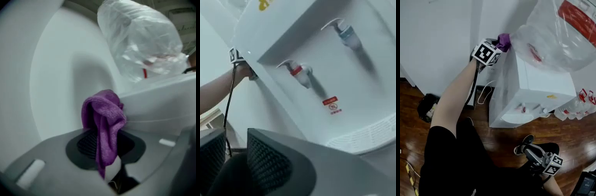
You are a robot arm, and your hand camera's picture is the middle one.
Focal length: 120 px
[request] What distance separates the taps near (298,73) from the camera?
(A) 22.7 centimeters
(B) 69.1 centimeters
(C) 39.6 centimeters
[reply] A
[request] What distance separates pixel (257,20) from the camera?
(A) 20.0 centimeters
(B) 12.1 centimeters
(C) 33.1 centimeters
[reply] A
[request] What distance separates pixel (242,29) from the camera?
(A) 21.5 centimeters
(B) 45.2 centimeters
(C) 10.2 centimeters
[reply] A
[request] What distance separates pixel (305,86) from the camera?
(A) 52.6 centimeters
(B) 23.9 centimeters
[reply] B
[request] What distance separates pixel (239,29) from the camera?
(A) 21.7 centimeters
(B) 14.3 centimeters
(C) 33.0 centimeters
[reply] A
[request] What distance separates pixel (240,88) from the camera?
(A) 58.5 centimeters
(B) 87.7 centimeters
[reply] A
